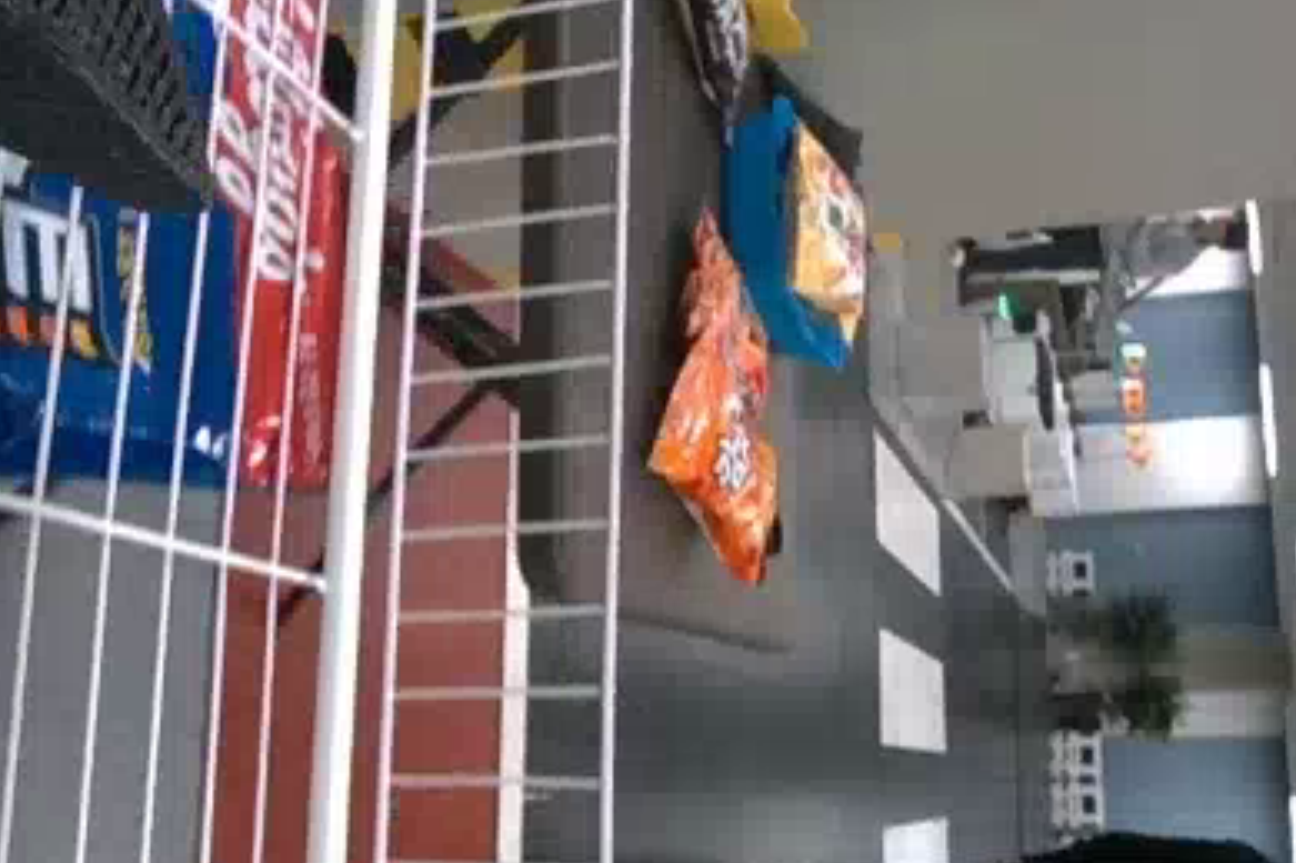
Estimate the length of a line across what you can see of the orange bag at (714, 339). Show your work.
Physical span ~ 33.8 cm
Edges: (714, 221), (714, 548)
Span in the image = 548 - 221 = 327 px
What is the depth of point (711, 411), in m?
1.243
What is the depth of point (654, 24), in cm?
128.9
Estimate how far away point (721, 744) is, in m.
3.786
